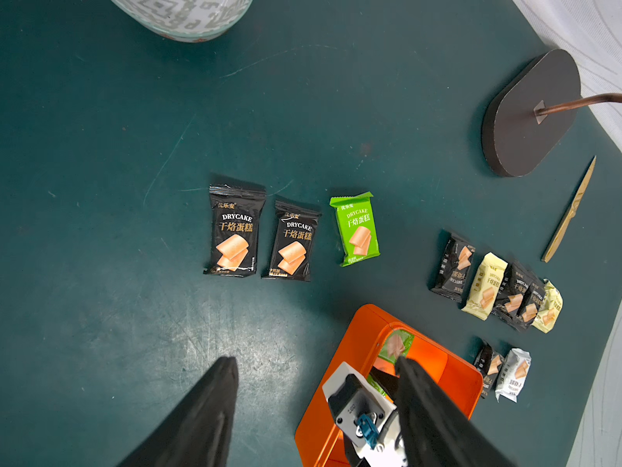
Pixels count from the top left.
pixel (22, 66) camera depth (metres): 0.197
farther target (the white packet at (513, 374), pixel (135, 295)): white packet at (513, 374)
the green cookie packet at (395, 344) depth from viewpoint (metres): 0.326
pixel (576, 413) depth from viewpoint (metres): 0.532
depth of pixel (116, 43) (metres): 0.213
pixel (11, 253) depth estimate (metres): 0.208
estimated depth of pixel (138, 91) (metres): 0.222
